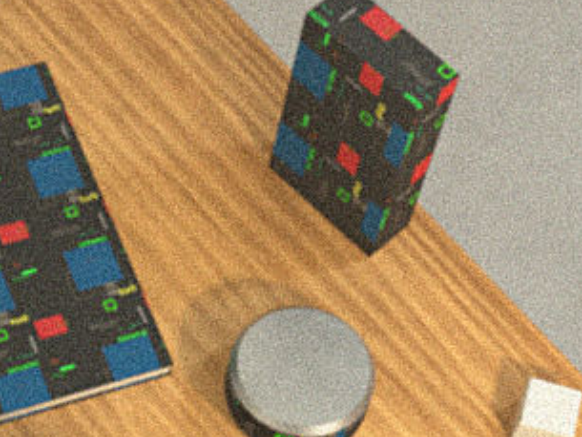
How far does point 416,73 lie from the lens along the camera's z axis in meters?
1.41

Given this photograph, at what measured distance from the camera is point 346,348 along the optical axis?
4.777 ft

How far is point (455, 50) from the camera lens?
8.662ft

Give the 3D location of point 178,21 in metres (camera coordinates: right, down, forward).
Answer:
(-0.072, -0.126, 1.606)

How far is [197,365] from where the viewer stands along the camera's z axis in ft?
4.84

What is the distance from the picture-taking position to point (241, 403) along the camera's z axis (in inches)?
56.44

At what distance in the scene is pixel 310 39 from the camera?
56.45 inches

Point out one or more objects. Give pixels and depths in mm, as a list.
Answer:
- cube (546, 418): 1454 mm

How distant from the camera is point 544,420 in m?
1.45

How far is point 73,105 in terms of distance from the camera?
61.45 inches

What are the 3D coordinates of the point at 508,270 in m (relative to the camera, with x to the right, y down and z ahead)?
(0.215, 0.051, 2.506)
